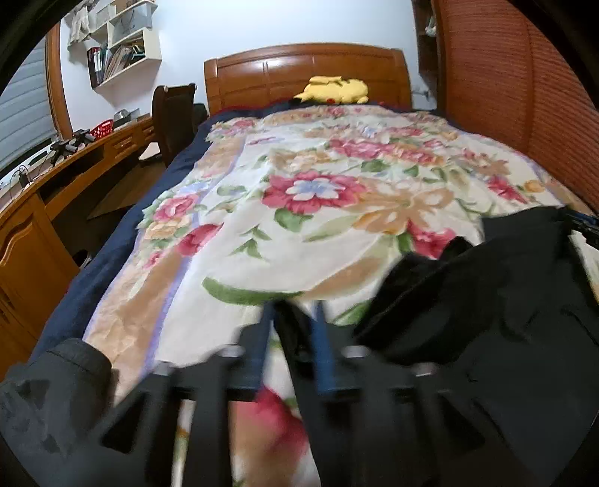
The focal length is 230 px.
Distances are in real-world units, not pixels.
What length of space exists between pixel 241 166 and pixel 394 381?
622mm

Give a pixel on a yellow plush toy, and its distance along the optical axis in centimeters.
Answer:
[333,90], 110.8 centimeters

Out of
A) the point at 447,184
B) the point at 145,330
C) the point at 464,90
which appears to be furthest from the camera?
the point at 464,90

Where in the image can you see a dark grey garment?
[49, 405]

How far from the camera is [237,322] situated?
0.232 m

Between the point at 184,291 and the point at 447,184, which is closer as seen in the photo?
the point at 184,291

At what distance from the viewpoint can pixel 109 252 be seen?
1.185 ft

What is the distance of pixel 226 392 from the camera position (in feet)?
0.196

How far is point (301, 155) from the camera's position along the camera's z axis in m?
0.605

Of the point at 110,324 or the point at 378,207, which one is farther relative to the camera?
the point at 378,207

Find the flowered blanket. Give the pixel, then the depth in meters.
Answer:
[318,210], 0.378 meters

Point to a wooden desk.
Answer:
(45,195)

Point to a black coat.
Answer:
(487, 311)

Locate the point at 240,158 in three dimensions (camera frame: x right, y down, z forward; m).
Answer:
(-0.171, -0.289, 0.656)

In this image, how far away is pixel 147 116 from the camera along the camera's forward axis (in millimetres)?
1236

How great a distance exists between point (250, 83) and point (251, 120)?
0.404 metres

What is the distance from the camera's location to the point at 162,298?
266 mm

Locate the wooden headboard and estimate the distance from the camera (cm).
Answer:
(303,75), 117.5 cm

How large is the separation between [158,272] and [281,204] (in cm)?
23.4

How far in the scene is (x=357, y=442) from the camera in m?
0.042

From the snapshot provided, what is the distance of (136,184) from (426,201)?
113.1 cm

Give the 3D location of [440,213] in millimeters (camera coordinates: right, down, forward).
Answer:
(251, -70, 346)

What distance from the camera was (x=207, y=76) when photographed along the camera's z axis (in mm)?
1140
